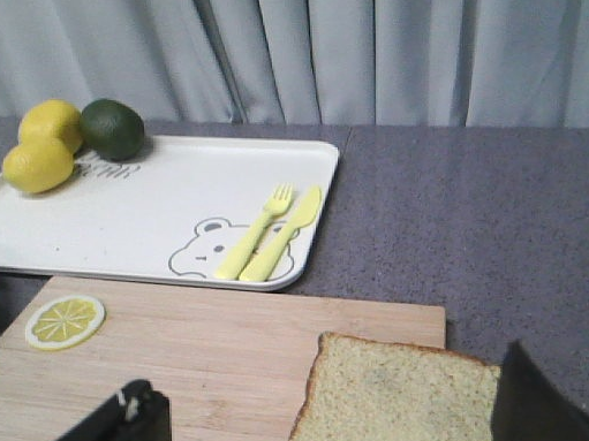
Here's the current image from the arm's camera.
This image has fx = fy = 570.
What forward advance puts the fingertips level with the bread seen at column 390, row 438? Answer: 17.4 centimeters
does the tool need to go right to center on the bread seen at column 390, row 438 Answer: Yes
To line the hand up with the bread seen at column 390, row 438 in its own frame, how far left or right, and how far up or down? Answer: Right: 3.9 centimeters and down: 14.0 centimeters
